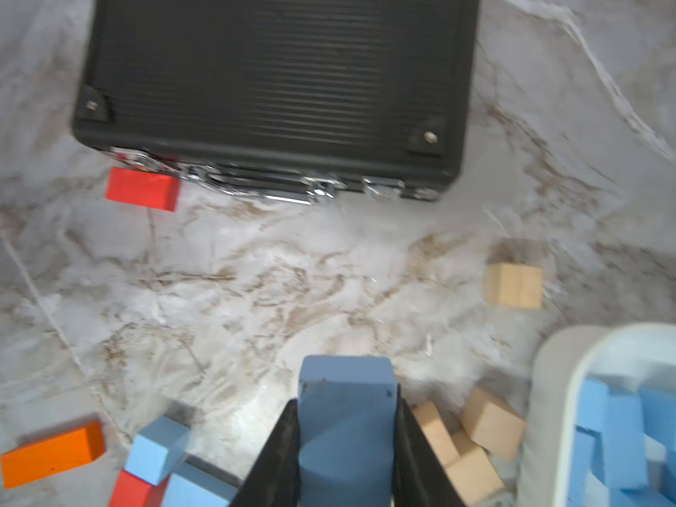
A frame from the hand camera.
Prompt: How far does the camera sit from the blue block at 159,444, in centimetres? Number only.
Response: 22.7

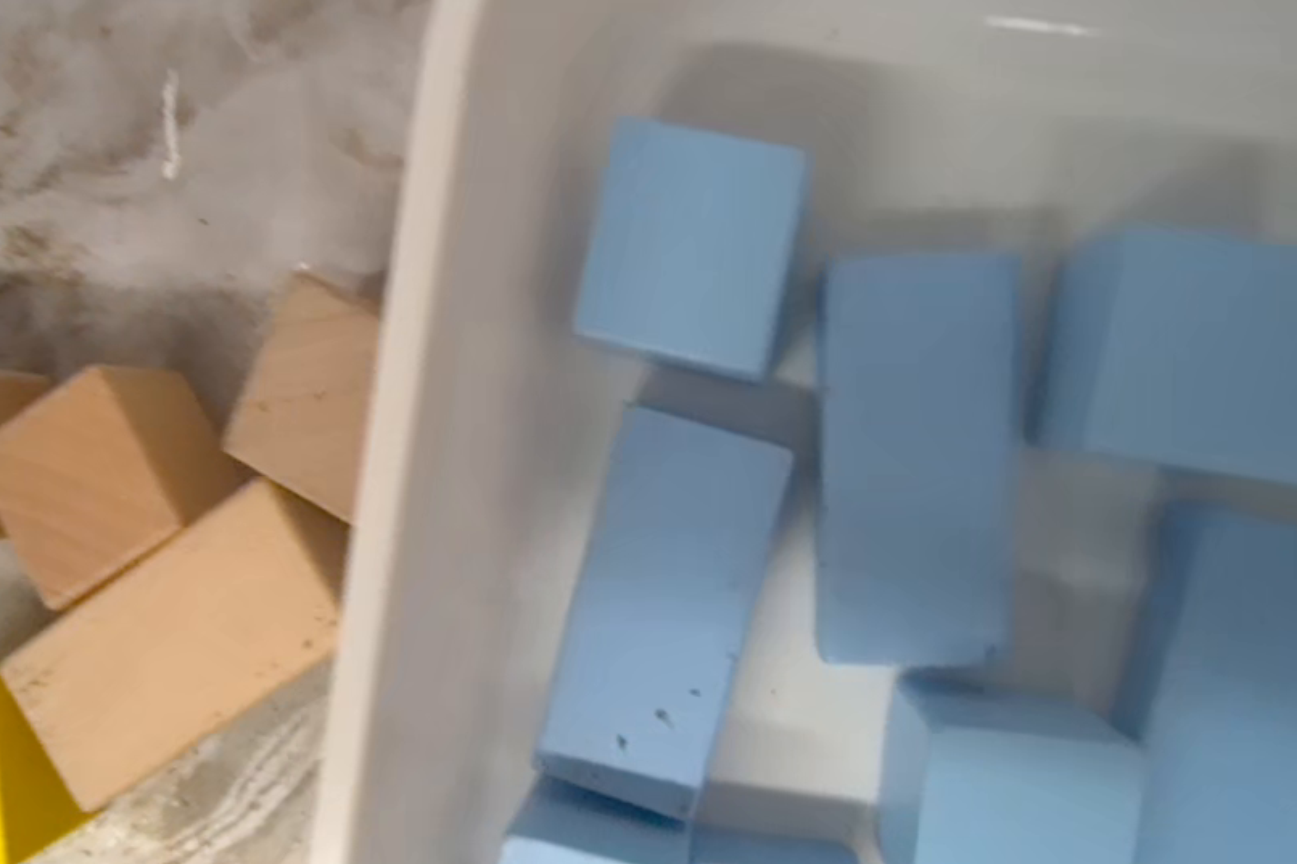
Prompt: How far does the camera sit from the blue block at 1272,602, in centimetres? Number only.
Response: 16.1

